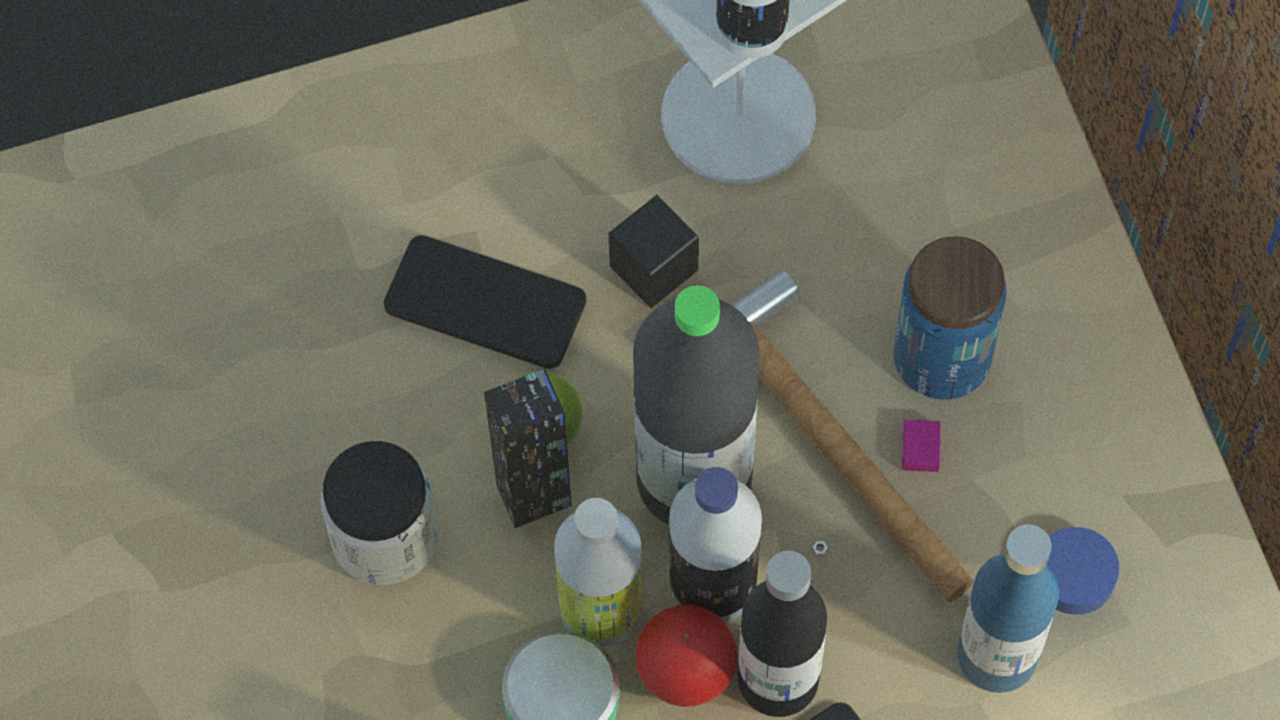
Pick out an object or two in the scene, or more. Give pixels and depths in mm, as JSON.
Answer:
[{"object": "jar", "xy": [949, 317], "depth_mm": 2363}]

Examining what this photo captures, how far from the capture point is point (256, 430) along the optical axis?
2488mm

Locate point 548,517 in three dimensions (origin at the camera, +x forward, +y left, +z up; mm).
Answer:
(2458, 69, -119)

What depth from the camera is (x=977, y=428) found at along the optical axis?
97.77 inches

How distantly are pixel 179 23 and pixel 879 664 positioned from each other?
4.117 ft

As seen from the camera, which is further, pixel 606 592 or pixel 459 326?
pixel 459 326

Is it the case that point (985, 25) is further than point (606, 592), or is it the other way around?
point (985, 25)

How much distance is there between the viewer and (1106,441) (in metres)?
2.478

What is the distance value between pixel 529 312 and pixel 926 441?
1.056ft

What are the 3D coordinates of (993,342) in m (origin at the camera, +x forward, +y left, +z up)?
(2.431, -0.264, 0.013)

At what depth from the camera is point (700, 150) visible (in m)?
2.572

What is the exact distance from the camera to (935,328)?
2.379 m

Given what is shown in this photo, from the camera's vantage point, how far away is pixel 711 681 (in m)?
2.349

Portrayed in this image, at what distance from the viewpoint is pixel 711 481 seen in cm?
225.7

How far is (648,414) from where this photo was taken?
2.284 metres

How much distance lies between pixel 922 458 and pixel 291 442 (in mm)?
479

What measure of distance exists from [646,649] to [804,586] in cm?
20.5
